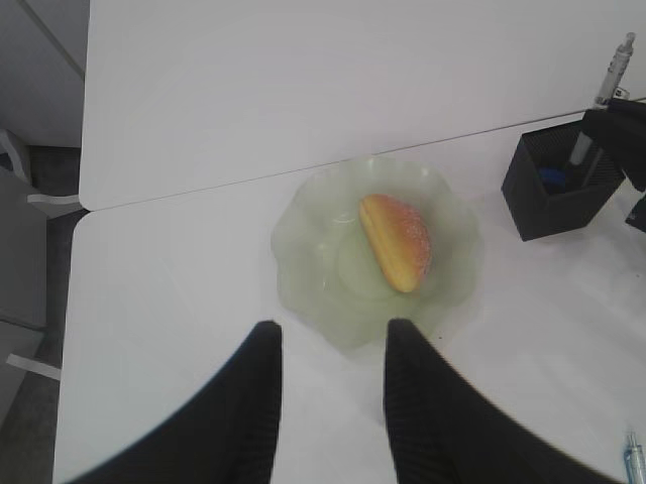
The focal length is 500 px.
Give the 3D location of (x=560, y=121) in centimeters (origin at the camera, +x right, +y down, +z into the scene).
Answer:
(28.8, -12.7, 61.1)

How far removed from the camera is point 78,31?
1059mm

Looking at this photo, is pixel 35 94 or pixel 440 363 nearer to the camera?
pixel 440 363

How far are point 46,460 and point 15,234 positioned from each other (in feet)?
1.90

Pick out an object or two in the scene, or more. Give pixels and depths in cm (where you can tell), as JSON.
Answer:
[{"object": "bread", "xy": [398, 239], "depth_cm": 51.5}, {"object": "black mesh pen holder", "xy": [559, 192]}, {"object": "pale green plate", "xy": [304, 262], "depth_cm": 55.0}]

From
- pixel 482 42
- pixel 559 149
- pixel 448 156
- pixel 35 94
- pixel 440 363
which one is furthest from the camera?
pixel 35 94

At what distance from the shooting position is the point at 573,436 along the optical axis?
0.47 meters

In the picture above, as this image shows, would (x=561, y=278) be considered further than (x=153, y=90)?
No

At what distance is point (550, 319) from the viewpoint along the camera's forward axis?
518 mm

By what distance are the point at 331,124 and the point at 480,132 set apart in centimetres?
19.2

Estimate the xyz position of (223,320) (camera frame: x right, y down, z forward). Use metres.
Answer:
(-0.117, 0.110, 0.572)

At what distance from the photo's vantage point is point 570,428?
0.47 meters

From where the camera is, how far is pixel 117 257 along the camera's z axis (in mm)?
629

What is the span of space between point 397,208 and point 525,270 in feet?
0.52

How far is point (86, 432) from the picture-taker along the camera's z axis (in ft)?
1.79

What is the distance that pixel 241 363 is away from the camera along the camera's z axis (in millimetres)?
95

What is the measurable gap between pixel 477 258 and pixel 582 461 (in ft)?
0.69

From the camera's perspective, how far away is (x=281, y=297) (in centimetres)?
51.6
